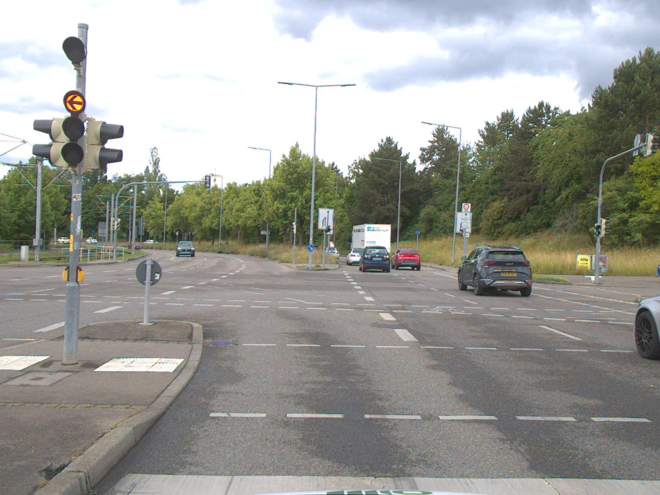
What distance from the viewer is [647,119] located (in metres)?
53.4

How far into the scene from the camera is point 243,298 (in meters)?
19.2

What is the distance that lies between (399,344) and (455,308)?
668 centimetres

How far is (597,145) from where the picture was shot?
54.2 metres

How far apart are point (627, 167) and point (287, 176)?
96.9 ft

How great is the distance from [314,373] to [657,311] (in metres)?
4.96

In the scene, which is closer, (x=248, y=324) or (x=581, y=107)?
(x=248, y=324)

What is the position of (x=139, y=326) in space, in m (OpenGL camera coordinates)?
(-3.12, -1.22, -11.00)

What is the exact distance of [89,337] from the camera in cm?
1018

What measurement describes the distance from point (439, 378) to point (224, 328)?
5.22 meters

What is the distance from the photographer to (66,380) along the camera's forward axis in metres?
7.23

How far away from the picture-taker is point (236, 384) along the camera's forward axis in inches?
289

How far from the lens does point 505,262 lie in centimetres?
2151

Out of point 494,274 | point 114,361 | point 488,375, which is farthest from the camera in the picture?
point 494,274

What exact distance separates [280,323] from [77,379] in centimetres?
578

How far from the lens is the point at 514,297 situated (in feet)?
70.8

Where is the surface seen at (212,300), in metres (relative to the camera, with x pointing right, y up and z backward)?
(-3.18, -1.36, -18.09)

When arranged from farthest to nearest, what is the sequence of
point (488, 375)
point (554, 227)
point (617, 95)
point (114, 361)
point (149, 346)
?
point (554, 227) > point (617, 95) > point (149, 346) > point (114, 361) > point (488, 375)

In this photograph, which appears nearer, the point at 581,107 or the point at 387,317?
the point at 387,317

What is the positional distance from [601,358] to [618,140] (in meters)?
47.4

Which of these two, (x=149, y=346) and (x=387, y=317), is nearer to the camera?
(x=149, y=346)

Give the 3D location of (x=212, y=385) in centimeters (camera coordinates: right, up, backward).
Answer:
(-128, -143, -731)

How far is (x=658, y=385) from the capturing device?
7.50m
